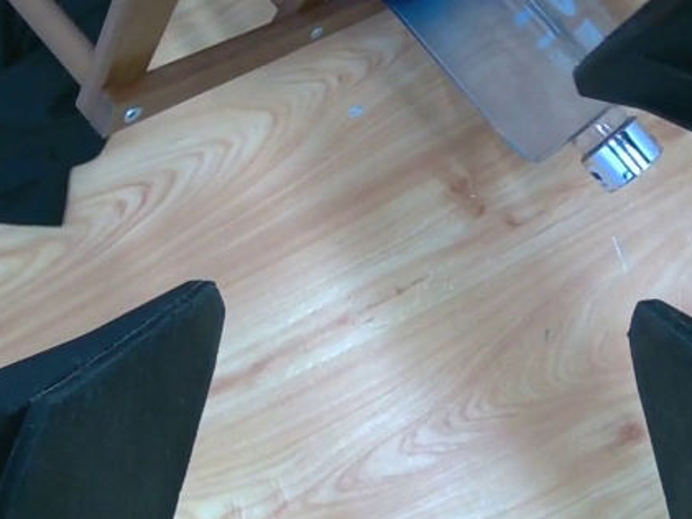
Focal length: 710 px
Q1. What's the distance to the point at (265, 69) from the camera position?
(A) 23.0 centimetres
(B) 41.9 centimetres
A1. B

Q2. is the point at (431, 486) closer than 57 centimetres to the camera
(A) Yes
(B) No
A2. A

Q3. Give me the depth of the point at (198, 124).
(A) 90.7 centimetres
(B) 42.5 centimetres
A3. B

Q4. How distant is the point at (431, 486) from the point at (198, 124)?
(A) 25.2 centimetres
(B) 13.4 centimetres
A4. A

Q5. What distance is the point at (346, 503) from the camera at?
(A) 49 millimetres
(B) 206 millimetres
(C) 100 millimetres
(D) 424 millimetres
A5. D

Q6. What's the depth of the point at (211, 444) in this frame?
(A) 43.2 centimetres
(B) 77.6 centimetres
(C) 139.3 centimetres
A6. A

